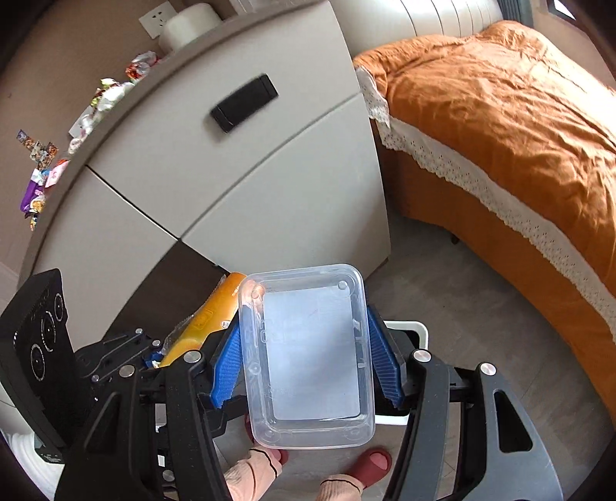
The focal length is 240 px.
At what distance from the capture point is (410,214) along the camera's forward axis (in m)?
0.69

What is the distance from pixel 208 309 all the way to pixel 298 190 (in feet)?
0.77

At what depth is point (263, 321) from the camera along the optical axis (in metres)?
0.10

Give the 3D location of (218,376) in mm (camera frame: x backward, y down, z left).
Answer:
(-69, 42, 30)

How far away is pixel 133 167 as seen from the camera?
176mm

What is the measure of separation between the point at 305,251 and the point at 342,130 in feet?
0.73

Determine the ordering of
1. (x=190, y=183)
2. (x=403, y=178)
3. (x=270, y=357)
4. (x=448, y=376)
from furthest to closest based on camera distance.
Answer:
1. (x=403, y=178)
2. (x=190, y=183)
3. (x=270, y=357)
4. (x=448, y=376)

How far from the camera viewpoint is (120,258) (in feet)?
0.72

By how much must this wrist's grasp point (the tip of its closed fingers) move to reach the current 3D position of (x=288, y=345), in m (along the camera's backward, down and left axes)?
(0.035, 0.002, 0.009)

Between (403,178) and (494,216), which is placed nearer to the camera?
(494,216)

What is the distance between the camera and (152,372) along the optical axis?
6.7 centimetres

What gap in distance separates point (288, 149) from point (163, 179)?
0.16 meters

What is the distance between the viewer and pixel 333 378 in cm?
9.0

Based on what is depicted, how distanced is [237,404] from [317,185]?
1.011ft

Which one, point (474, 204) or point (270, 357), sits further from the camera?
point (474, 204)

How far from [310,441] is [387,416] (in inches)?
14.73

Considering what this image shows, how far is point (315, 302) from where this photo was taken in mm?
97

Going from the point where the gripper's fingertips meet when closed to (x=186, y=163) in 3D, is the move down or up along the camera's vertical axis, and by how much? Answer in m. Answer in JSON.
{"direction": "up", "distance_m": 0.131}

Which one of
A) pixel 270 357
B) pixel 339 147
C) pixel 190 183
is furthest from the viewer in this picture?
pixel 339 147

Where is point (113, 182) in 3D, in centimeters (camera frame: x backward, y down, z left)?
(-17.0, -7.1, 19.4)

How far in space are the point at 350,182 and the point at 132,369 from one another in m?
0.39

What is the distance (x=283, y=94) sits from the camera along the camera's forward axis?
0.23 metres

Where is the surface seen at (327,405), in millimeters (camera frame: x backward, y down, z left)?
(-89, 67, -9)

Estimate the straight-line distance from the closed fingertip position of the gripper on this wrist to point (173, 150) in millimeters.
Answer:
207

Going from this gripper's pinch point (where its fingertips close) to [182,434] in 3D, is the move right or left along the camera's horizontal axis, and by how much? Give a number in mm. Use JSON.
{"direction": "left", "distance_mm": 33}

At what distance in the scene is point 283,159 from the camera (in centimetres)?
28.6
